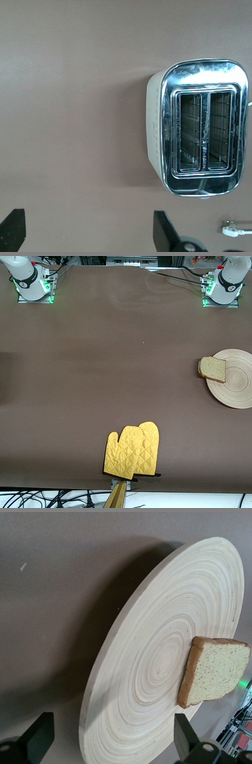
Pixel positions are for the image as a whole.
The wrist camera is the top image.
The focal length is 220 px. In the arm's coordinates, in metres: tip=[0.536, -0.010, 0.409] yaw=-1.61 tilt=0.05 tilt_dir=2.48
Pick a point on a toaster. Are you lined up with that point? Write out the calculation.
Toaster: at (205, 126)
Where the gripper would land: (104, 134)
Gap right in the image ~ 0.186 m
Gap up in the image ~ 0.037 m
Image right, in the arm's axes = (cos(yaw), sin(yaw)) = (cos(-1.61), sin(-1.61)) = (-0.039, -0.999)
Image up, in the arm's axes = (-sin(yaw), cos(yaw)) = (0.999, -0.039)
Move = gap right * image right + gap up * image up = 0.186 * (-0.039, -0.999) + 0.037 * (0.999, -0.039) = (0.030, -0.187) m
New position = tip + move = (0.536, -0.010) + (0.030, -0.187) = (0.566, -0.197) m
Length of the move = sqrt(0.030**2 + (-0.187)**2) = 0.189 m
Lined up (within 0.02 m)? 0.189 >= 0.02, so no
